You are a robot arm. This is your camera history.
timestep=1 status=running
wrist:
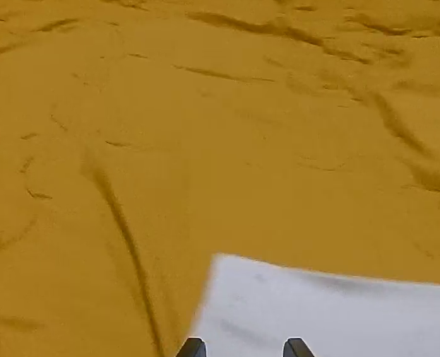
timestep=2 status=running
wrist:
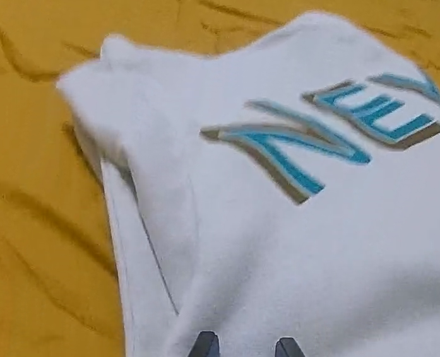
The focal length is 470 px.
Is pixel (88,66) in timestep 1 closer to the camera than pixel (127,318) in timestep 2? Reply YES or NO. NO
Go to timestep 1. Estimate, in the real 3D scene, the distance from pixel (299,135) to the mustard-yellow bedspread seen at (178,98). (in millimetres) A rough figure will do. 130 millimeters
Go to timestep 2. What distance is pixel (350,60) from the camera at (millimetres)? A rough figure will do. 347 millimeters
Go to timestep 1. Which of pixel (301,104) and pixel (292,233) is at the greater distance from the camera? pixel (301,104)
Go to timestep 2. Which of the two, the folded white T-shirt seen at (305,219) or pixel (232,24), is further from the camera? pixel (232,24)
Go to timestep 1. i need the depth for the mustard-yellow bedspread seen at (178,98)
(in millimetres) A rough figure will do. 476 millimeters
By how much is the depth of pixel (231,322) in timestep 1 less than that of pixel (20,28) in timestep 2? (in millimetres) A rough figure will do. 195 millimeters
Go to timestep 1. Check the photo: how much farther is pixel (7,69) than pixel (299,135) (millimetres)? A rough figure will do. 67 millimeters
